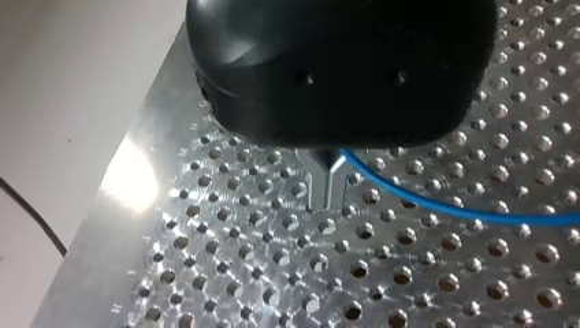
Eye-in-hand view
1. From the camera, how far is point (222, 256)? Round it. Reply in plain English.
Point (222, 256) sits about 0.22 m away.
2. Please identify which of point (52, 82) and point (136, 196) is nearest the camera. Reply in plain English.
Point (136, 196).
3. nearer the camera? point (457, 149) or point (209, 137)
Reply in plain English.
point (457, 149)
4. Need to know if point (38, 287) is further from the camera than point (149, 28). (Y/N)
N
5. What's the as-the-crow-flies distance from point (149, 28) to point (38, 287)? Round it. Reply in plain English.
Around 0.22 m.
